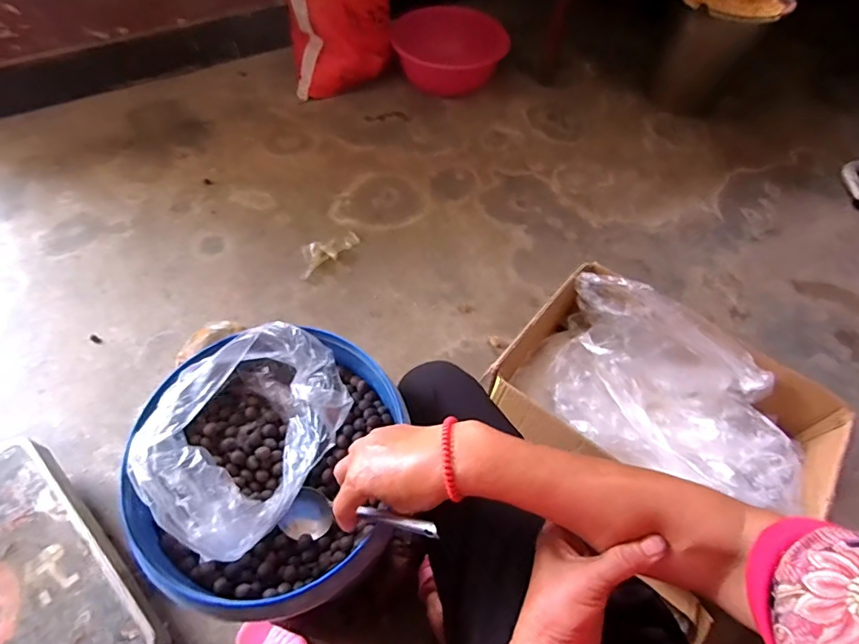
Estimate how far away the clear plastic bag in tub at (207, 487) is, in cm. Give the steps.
Opposite edges: (310, 333), (166, 532)
Real size: about 22.8 cm
Apparent size = sqrt((310 - 166)^2 + (532 - 333)^2) = 246 px
Focal length: about 490 px
Depth = focal length * real size / apparent size = 490 * 22.8 / 246 = 45.4 cm
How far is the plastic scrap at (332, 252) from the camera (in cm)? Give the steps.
Opposite edges: (301, 277), (359, 238)
Real size: about 16.3 cm
Apparent size = sqrt((359 - 301)^2 + (277 - 238)^2) = 70 px
Depth = focal length * real size / apparent size = 490 * 16.3 / 70 = 114.1 cm
